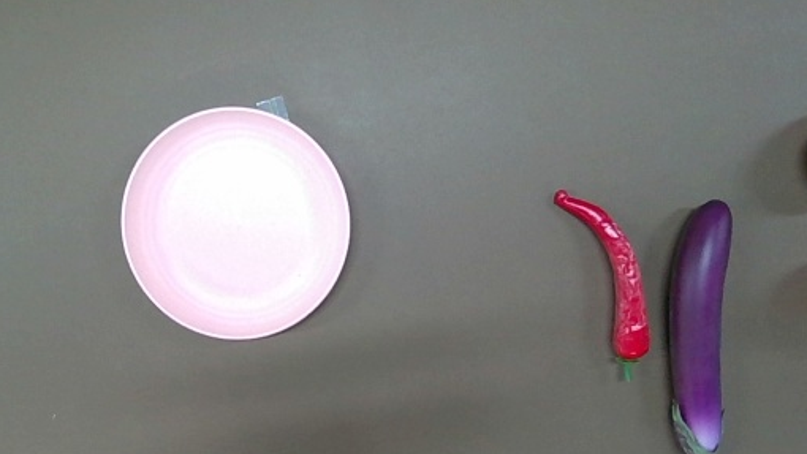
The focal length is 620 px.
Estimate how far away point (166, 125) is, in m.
0.538
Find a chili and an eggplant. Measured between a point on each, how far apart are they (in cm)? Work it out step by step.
Chili: at (619, 276), depth: about 52.7 cm
Eggplant: at (700, 329), depth: about 51.5 cm
Difference across the image: about 7.8 cm
Depth difference = 52.7 - 51.5 = 1.2 cm
Straight-line distance = sqrt(difference across the image^2 + depth difference^2) = sqrt(7.8^2 + 1.2^2) = 7.9 cm
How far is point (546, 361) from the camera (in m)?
0.554
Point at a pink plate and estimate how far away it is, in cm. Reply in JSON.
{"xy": [238, 222], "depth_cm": 54.4}
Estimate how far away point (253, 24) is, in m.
0.521
